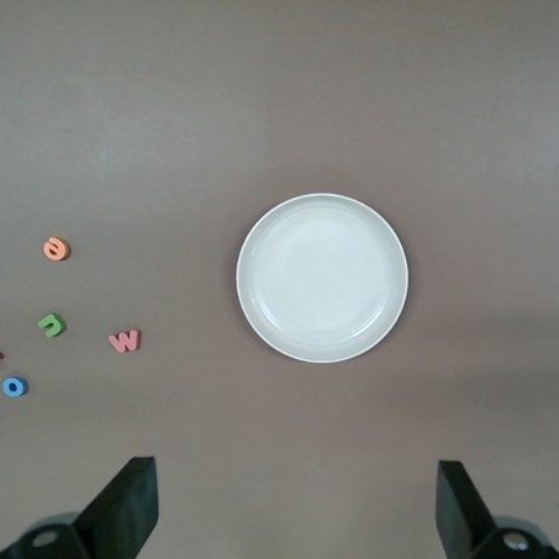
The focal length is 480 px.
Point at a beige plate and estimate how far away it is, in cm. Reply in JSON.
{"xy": [323, 278], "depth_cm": 57.2}
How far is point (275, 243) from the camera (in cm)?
56.2
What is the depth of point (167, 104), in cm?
53.9
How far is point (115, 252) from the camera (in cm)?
57.0
